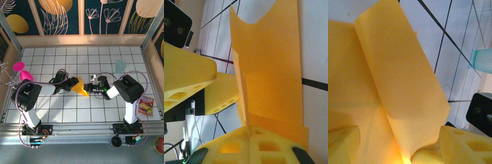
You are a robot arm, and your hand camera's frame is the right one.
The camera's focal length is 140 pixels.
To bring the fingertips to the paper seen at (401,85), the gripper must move 0.1cm right, 3.1cm up and 1.0cm forward.
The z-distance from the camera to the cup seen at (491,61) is 33.3cm.
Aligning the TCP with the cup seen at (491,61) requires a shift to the right.
